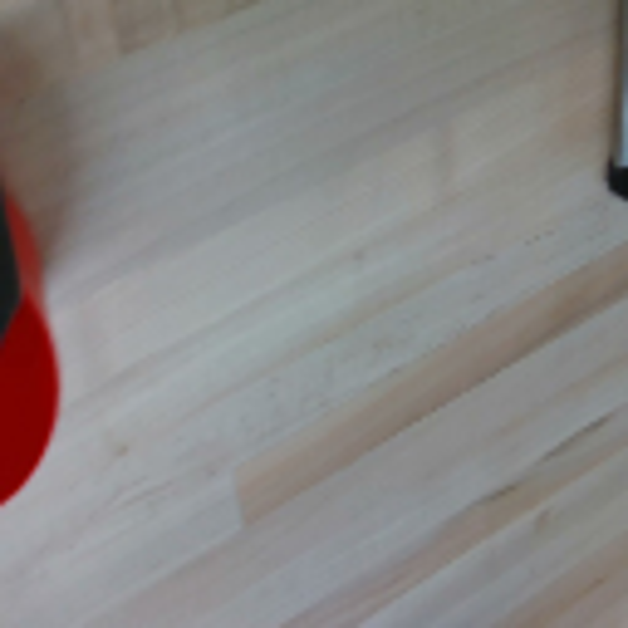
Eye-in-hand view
Question: Tell me how far into the scene pixel (287, 80) sits, measured from the camera. Report lengths in cm. Digits only.
Answer: 30.9

Question: So how far away from us is pixel (331, 76) in this picture (cm)? Digits only.
Answer: 31.6

Question: Tell me how far into the scene pixel (154, 365) sits, measured from the camera. Report lengths in cm. Digits only.
Answer: 32.9

